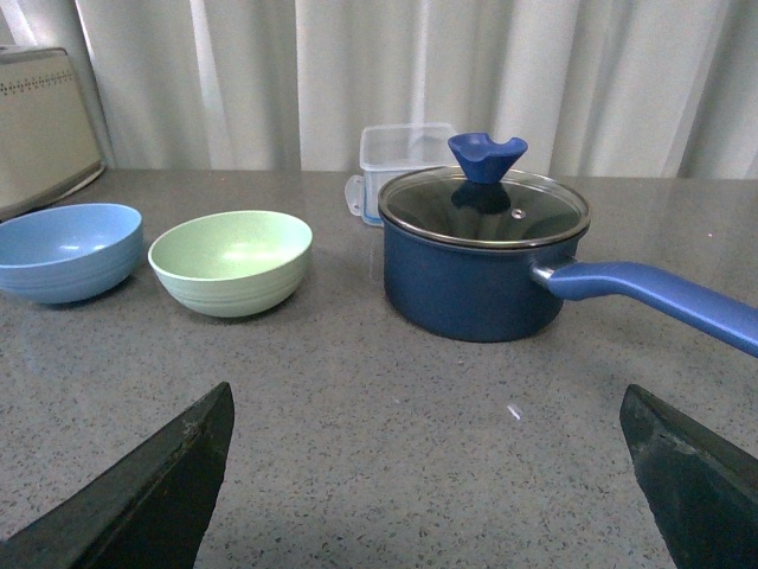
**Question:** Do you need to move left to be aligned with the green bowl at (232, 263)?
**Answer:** yes

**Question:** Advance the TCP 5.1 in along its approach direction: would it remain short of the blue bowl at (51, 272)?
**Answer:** yes

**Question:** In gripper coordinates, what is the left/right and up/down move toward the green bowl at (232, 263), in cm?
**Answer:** 15.1 cm left / 13.6 cm down

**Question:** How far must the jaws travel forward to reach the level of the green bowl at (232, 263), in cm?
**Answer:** approximately 33.0 cm

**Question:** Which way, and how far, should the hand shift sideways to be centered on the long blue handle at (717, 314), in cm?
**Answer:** 16.4 cm right

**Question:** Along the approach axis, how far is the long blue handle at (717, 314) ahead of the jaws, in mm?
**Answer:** approximately 125 mm

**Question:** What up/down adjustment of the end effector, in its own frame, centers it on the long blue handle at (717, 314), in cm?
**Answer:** 6.1 cm down

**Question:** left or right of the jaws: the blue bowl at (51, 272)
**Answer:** left

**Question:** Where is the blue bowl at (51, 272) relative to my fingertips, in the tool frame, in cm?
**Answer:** 27.1 cm left / 10.5 cm down / 25.4 cm forward

